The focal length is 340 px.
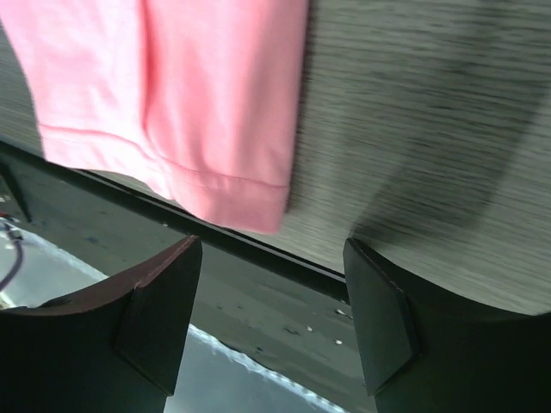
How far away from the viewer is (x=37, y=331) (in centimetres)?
4.9

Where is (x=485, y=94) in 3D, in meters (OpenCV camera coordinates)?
(0.059, -0.031, 0.094)

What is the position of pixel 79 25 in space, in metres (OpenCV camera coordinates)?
(-0.090, -0.082, 0.152)

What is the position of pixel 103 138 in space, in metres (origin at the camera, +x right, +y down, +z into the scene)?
(-0.092, -0.036, 0.177)

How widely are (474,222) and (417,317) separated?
6.0 centimetres

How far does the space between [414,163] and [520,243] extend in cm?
4.4

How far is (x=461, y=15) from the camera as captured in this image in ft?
0.28

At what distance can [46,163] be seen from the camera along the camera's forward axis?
0.27m

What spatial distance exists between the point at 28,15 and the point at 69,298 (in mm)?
161

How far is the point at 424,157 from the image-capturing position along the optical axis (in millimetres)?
112

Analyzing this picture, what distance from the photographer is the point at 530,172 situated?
0.323ft

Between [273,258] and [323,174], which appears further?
[273,258]

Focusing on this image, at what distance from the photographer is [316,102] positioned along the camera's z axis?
121 millimetres

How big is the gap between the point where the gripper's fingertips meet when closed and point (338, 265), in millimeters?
36

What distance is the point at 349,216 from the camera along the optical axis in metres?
0.14

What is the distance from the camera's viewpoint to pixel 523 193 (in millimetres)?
103

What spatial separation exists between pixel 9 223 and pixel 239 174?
38.2cm

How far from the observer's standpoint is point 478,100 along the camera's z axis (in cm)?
9.5

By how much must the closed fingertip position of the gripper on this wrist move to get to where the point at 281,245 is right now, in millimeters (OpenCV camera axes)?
(5, 2, 24)

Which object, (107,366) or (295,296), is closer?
(107,366)

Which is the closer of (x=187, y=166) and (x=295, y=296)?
(x=187, y=166)

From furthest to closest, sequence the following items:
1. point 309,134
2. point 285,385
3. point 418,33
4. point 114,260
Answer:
point 114,260
point 285,385
point 309,134
point 418,33

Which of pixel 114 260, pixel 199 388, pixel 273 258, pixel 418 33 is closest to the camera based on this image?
pixel 418 33

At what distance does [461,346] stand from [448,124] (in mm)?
71

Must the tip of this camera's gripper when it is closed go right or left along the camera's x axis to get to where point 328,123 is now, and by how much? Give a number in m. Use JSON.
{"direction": "right", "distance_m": 0.022}

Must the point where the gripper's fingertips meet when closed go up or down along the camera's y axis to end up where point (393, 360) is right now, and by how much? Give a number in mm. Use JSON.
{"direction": "down", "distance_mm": 23}
